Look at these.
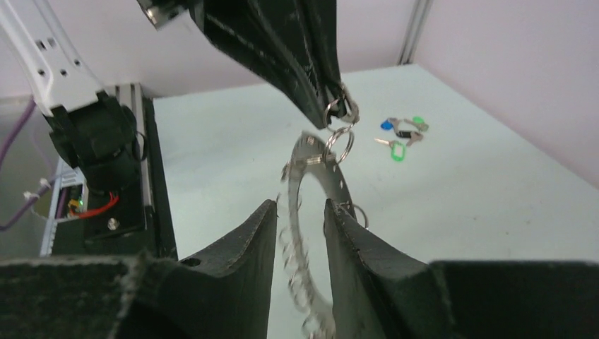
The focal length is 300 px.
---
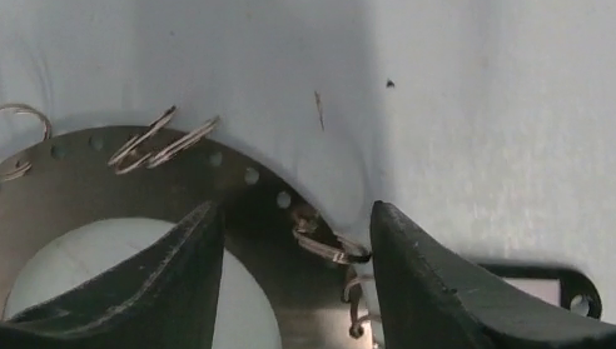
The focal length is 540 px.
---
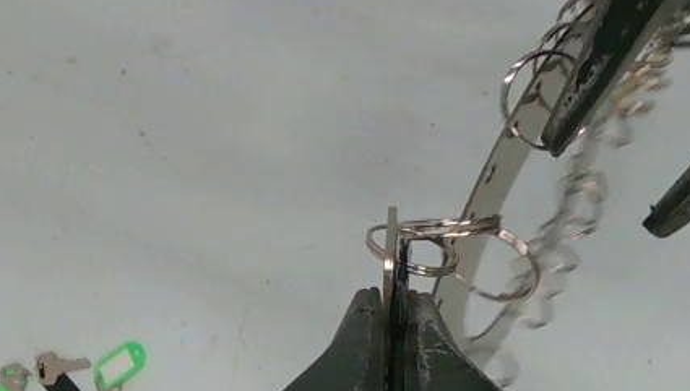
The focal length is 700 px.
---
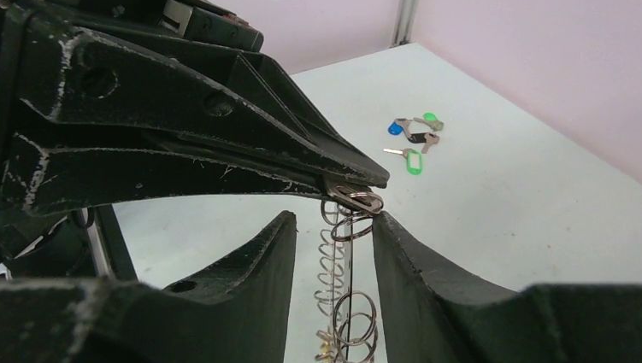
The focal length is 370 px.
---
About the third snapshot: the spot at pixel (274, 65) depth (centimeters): 46.8
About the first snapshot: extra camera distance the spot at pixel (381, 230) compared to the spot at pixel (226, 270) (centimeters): 37.3
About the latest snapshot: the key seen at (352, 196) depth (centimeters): 14.1
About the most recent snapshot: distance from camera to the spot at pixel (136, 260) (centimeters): 42.9
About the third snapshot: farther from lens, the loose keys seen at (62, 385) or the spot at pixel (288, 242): loose keys seen at (62, 385)
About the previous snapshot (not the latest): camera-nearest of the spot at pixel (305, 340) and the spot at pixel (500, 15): spot at pixel (500, 15)
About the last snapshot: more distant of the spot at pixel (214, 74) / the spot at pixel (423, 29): spot at pixel (423, 29)
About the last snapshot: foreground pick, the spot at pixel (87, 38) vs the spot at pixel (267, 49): spot at pixel (87, 38)
